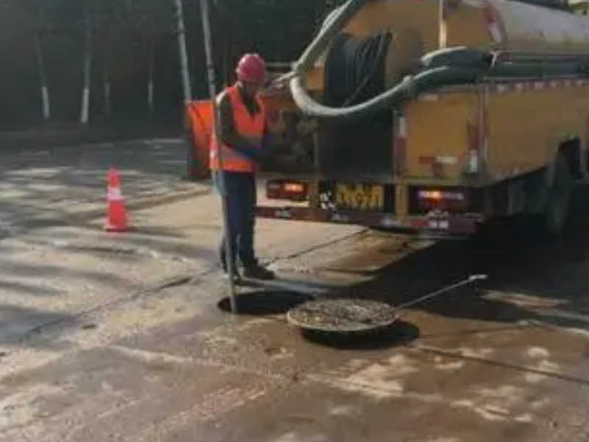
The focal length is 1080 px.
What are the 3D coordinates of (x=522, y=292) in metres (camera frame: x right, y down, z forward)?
(1.87, 0.58, 8.88)

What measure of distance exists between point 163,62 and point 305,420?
32015 mm

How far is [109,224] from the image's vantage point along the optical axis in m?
12.1

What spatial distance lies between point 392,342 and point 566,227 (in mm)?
5102

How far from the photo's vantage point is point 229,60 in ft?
122

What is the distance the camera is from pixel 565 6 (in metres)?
13.0

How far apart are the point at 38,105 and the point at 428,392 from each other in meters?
27.4

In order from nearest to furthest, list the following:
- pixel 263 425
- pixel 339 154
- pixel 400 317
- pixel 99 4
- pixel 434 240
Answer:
pixel 263 425, pixel 400 317, pixel 339 154, pixel 434 240, pixel 99 4

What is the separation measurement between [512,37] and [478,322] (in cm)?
327

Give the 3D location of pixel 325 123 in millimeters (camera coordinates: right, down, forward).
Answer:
(258, -823, 9125)

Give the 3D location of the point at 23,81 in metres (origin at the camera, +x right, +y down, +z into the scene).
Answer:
(-7.88, -4.06, 31.50)

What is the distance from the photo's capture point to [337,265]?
394 inches

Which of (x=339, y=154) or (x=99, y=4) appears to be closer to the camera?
(x=339, y=154)

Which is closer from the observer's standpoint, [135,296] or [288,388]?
[288,388]

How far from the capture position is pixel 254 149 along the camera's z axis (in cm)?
923

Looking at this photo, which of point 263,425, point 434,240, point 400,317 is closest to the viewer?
point 263,425

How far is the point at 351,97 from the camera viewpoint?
369 inches

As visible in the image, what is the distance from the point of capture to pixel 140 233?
11.8 meters

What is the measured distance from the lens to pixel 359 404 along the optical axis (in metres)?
6.05

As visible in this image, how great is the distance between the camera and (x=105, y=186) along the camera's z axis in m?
16.8

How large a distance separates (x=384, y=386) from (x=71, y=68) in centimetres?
2799

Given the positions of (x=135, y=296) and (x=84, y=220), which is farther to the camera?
(x=84, y=220)

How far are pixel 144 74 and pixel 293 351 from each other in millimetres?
29734
